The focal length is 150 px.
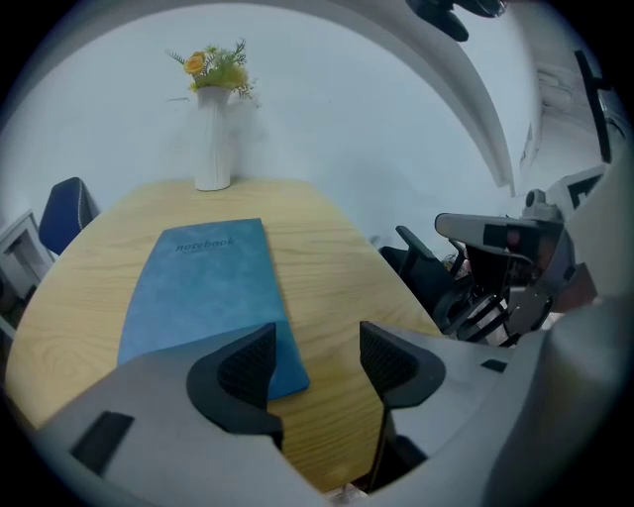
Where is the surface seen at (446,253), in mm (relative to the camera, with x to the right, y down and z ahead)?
(1110, 27, 1047)

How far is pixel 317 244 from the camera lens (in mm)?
227

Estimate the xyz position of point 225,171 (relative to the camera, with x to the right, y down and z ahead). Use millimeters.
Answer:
(-233, -202, 319)

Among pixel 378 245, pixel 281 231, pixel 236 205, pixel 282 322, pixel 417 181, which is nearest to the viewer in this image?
pixel 282 322

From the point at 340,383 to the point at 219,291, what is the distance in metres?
0.13

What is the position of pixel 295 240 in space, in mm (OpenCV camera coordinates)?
(-32, -16, 224)

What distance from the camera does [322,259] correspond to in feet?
0.66

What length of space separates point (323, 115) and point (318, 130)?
2.12 inches

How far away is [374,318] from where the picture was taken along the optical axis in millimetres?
148

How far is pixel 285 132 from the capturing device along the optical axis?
39.9 centimetres

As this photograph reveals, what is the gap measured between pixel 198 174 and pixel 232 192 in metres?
0.10

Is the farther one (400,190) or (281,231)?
(400,190)

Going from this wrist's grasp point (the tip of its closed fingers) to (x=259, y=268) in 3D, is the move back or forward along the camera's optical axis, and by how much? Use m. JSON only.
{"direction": "forward", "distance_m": 0.040}

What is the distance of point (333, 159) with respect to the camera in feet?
1.66

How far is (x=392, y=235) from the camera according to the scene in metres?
0.83

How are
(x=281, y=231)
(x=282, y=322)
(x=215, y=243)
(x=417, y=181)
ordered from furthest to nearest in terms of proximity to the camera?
(x=417, y=181)
(x=281, y=231)
(x=215, y=243)
(x=282, y=322)

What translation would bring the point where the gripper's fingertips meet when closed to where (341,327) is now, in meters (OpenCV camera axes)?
(0.015, 0.019, 0.021)

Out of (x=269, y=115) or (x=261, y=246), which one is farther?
(x=269, y=115)

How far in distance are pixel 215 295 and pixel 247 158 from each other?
47.3cm

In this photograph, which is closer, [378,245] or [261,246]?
[261,246]

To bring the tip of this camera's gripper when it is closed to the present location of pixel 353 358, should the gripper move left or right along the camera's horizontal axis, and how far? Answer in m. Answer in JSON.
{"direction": "right", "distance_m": 0.023}

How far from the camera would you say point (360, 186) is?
60.8 cm

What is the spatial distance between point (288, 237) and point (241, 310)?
13.5 cm

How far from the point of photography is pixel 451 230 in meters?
0.13

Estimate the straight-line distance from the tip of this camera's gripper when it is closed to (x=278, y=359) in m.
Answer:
0.05

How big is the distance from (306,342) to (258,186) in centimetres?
39.8

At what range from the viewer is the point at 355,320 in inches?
5.52
